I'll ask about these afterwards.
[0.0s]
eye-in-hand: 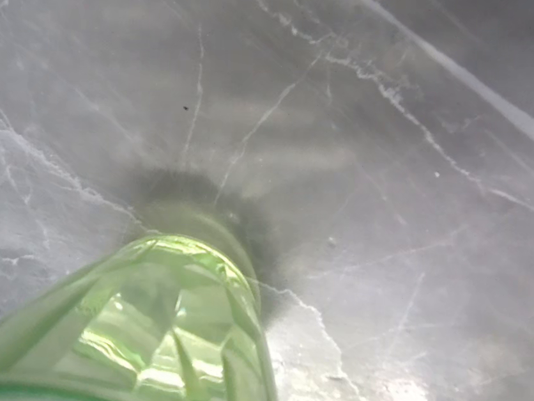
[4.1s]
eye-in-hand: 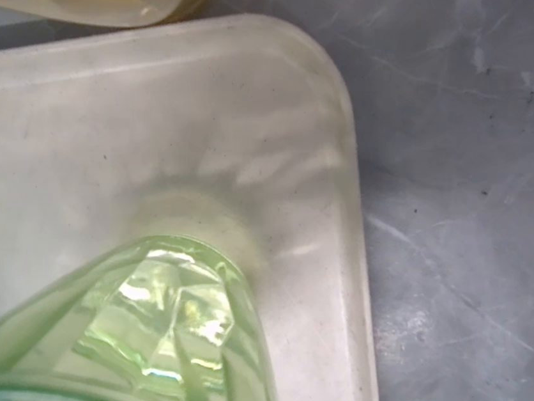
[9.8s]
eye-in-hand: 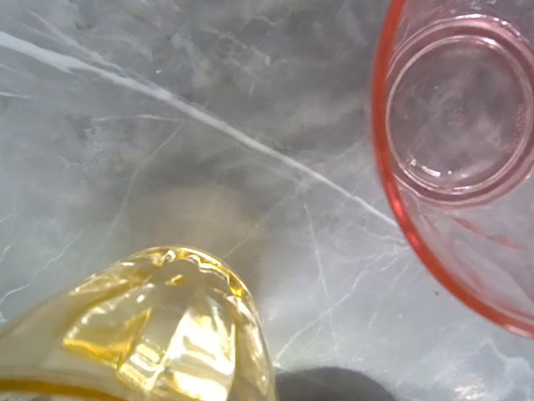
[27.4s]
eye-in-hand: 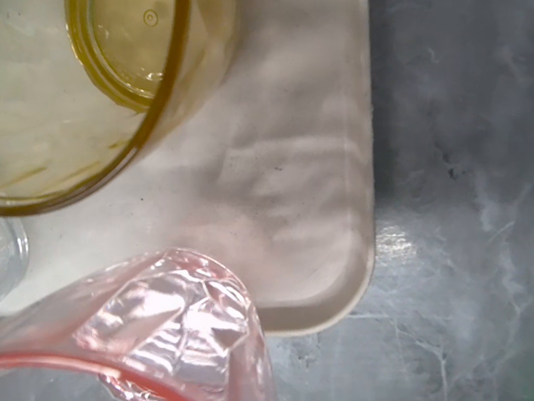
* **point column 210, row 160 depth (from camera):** 0.174 meters
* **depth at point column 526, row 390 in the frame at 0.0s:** 0.147 meters
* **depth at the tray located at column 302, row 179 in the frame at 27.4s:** 0.170 meters
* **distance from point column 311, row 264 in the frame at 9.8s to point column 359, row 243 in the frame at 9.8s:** 0.020 meters
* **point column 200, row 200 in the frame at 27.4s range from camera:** 0.179 meters
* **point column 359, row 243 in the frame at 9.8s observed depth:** 0.169 meters
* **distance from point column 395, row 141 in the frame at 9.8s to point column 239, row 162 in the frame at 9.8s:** 0.060 meters
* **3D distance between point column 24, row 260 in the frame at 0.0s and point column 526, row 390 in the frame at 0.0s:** 0.198 meters
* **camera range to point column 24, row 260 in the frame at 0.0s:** 0.180 meters
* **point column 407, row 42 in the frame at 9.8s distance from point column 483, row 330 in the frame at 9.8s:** 0.109 meters
